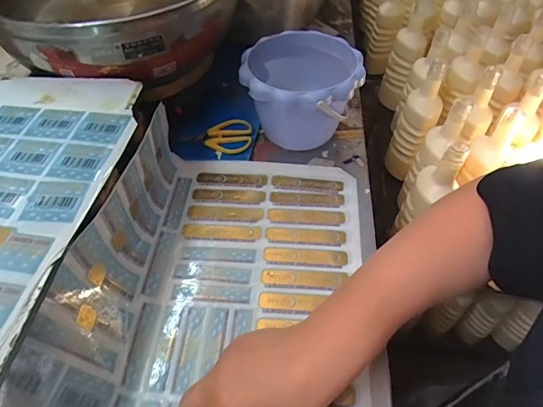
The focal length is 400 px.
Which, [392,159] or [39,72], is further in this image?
[392,159]

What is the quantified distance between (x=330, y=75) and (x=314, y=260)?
0.27 metres

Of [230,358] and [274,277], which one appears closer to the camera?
[230,358]

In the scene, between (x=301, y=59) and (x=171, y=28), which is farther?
(x=301, y=59)

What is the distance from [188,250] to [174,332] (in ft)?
0.32

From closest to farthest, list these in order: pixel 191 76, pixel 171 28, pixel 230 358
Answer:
pixel 230 358
pixel 171 28
pixel 191 76

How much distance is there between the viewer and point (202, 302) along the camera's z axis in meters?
0.42

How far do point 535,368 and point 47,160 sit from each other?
41.7 centimetres

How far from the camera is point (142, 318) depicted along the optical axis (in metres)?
0.41

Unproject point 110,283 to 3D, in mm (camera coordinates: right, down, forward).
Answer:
(-157, 78, 395)

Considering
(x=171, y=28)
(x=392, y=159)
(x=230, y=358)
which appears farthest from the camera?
(x=392, y=159)

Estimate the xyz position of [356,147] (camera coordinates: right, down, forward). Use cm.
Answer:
(11.9, -7.9, 56.4)

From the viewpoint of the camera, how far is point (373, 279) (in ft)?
1.09

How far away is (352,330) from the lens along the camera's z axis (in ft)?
1.03

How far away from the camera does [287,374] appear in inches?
11.62

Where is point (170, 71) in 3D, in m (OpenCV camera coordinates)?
(-0.120, -0.157, 0.482)

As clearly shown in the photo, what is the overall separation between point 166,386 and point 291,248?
0.19 metres

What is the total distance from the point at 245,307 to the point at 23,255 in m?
0.20

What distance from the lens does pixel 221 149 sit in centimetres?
55.7

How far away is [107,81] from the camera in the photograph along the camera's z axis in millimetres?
450

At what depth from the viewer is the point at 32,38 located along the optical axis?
422mm

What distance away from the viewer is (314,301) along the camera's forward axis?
16.36 inches

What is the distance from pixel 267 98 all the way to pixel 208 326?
0.868 feet
